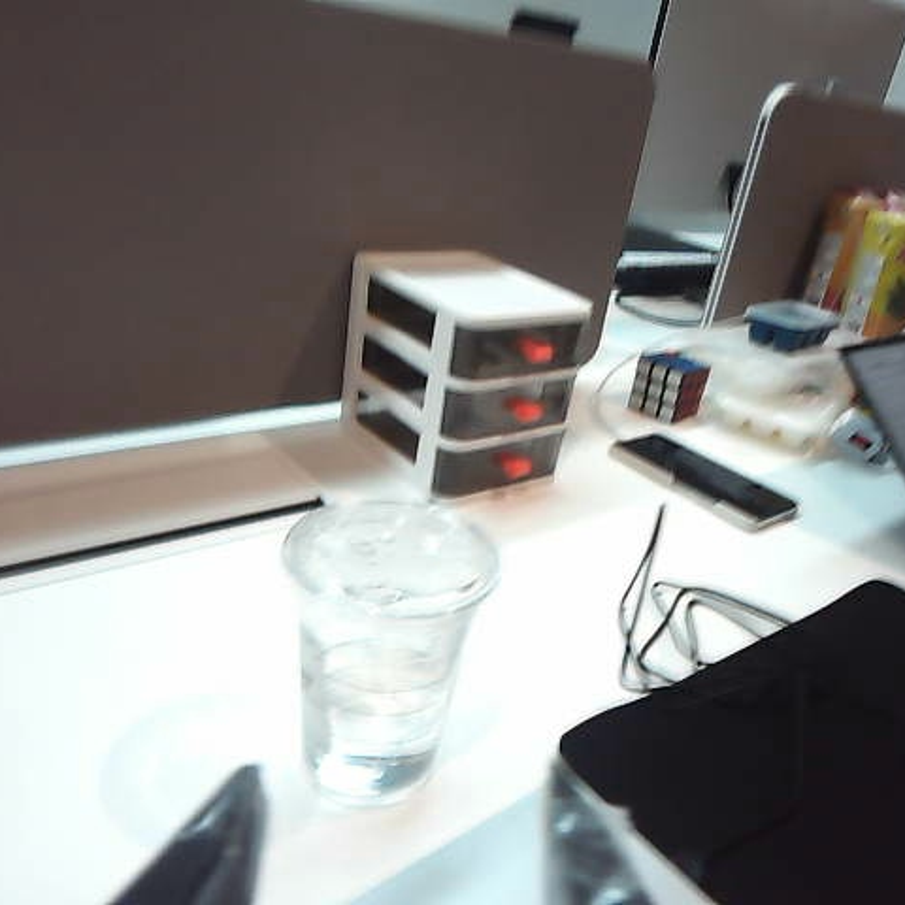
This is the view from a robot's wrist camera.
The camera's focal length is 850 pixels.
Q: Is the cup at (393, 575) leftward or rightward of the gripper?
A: Left.
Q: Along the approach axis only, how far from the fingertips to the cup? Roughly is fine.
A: 9 inches.
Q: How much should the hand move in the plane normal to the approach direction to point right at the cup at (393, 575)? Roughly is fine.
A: 1 inch to the left; 5 inches down.
